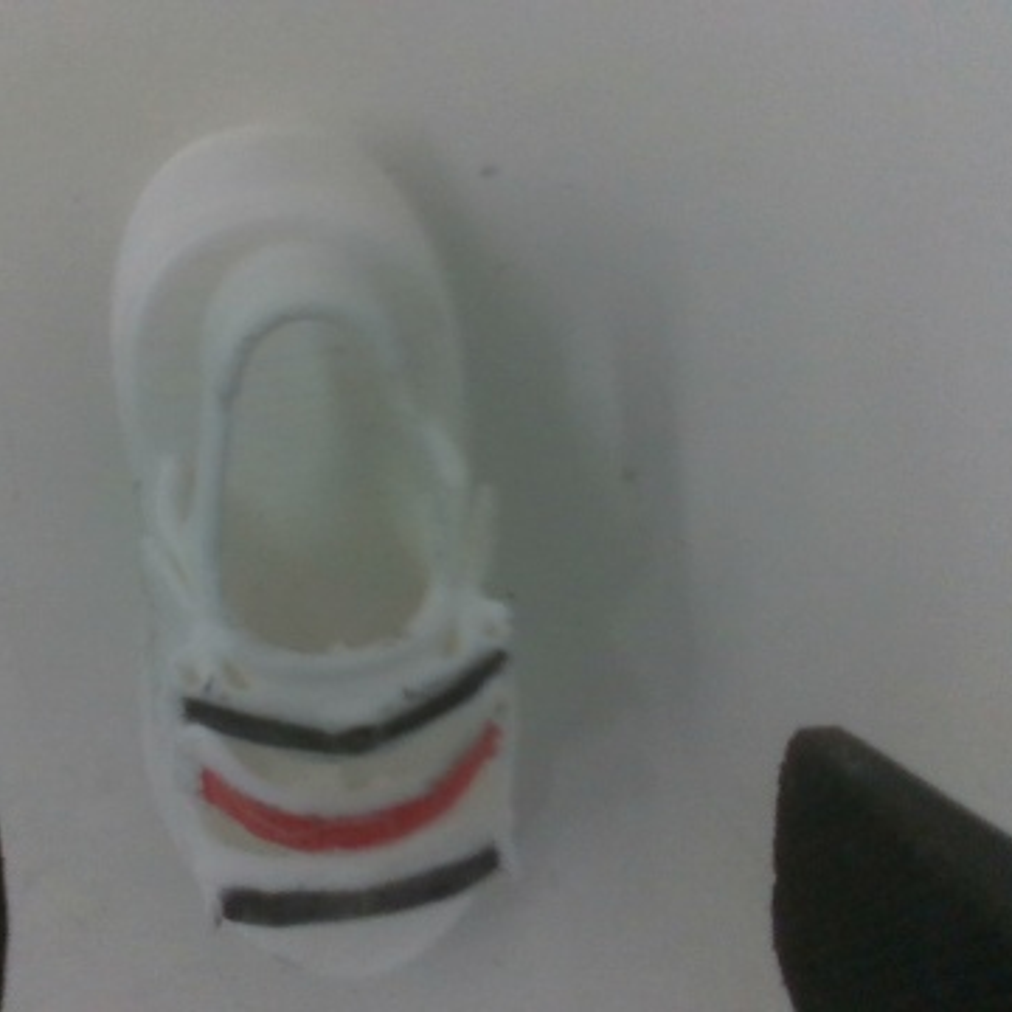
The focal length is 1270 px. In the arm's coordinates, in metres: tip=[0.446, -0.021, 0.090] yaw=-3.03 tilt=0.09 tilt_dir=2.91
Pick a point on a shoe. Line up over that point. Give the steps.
Shoe: at (330, 687)
Spot straight below the gripper: (346, 519)
Error right in the image: about -0.005 m
Error up in the image: about -0.015 m
Image right, in the arm's axes = (cos(yaw), sin(yaw)) = (cos(-3.03), sin(-3.03)) = (-0.994, -0.111)
Image up, in the arm's axes = (-sin(yaw), cos(yaw)) = (0.111, -0.994)
Move = error right * image right + error up * image up = -0.005 * (-0.994, -0.111) + (-0.015) * (0.111, -0.994) = (0.003, 0.015) m
New position = tip + move = (0.446, -0.021) + (0.003, 0.015) = (0.449, -0.006) m
Length of the move = sqrt(0.003^2 + 0.015^2) = 0.015 m
Already lined up (within 0.02 m)? 0.015 < 0.02, so yes
